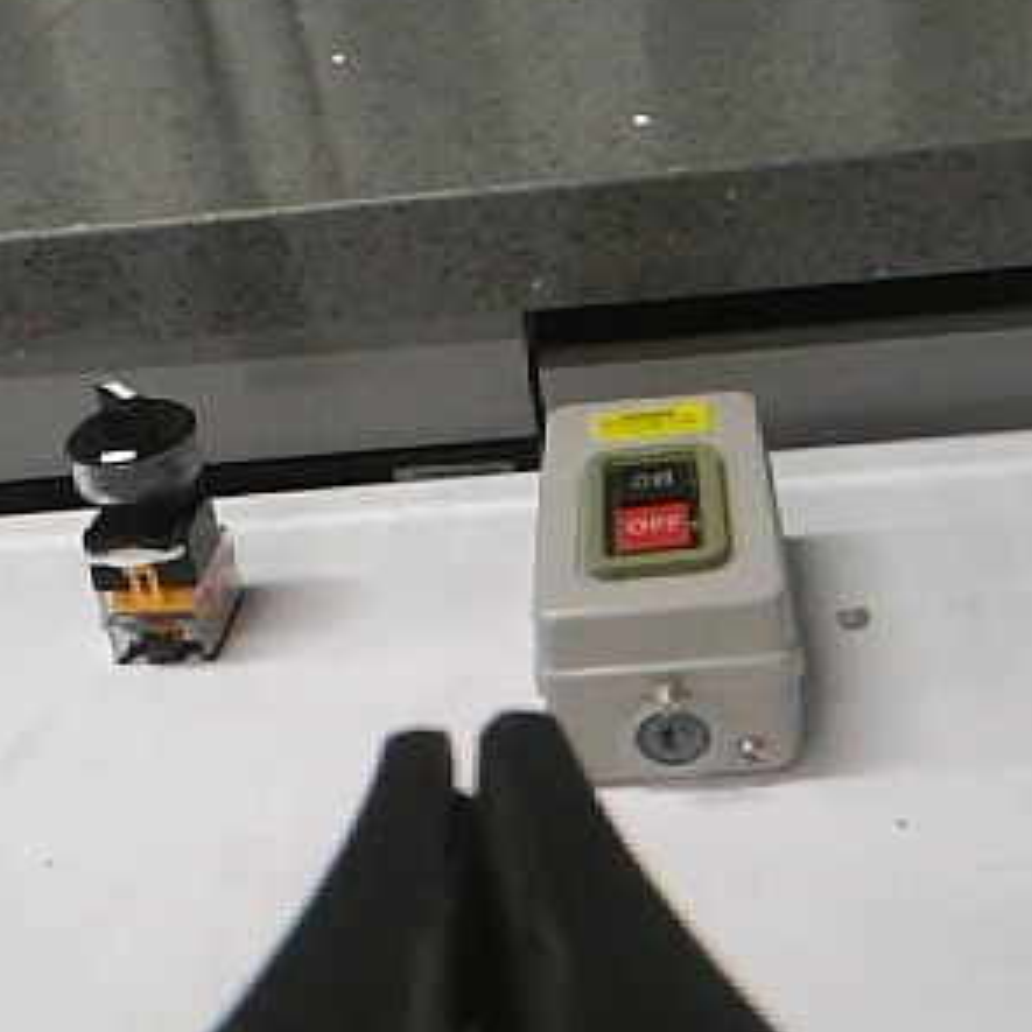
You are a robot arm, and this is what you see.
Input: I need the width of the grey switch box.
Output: 5.5cm.
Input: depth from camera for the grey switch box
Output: 38.2cm.
